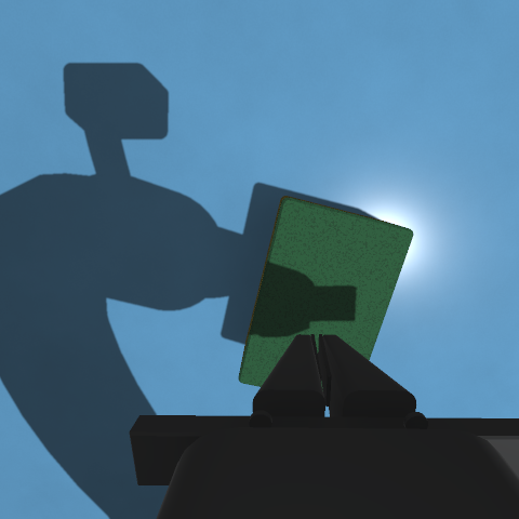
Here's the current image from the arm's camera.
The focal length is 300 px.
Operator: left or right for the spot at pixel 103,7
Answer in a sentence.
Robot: From the hand's current position, the spot at pixel 103,7 is to the left.
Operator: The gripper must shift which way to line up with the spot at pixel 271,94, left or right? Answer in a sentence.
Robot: The lateral correction needed for the spot at pixel 271,94 is to the left.
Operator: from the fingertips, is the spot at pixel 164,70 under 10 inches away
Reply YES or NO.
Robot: YES
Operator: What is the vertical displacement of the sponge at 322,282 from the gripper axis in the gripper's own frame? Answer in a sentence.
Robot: The TCP, moving up or down in the tool frame to center on the sponge at 322,282, needs to go 0.7 inches up.
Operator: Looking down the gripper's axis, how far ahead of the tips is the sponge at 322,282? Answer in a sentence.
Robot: Counting only the direction the gripper points, the sponge at 322,282 is ahead of the jaw tips by 0.8 inches.
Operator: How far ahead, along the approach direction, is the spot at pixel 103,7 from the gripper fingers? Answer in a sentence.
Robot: The forward distance from the fingertips along the tool axis to the spot at pixel 103,7 is 2.2 inches.
